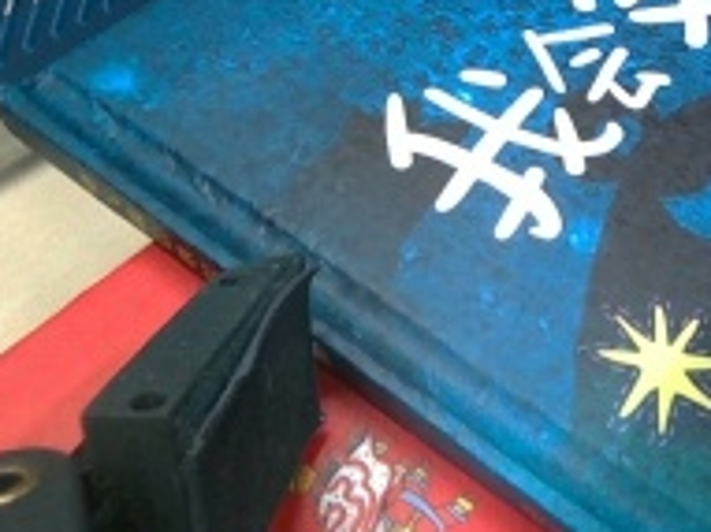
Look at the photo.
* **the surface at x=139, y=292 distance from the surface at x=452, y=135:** 5 cm
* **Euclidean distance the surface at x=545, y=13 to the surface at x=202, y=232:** 8 cm
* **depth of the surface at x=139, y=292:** 11 cm
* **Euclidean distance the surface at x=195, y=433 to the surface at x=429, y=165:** 6 cm
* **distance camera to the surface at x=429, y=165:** 12 cm
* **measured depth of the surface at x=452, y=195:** 11 cm
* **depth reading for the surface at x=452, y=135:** 12 cm
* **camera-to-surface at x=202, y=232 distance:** 11 cm
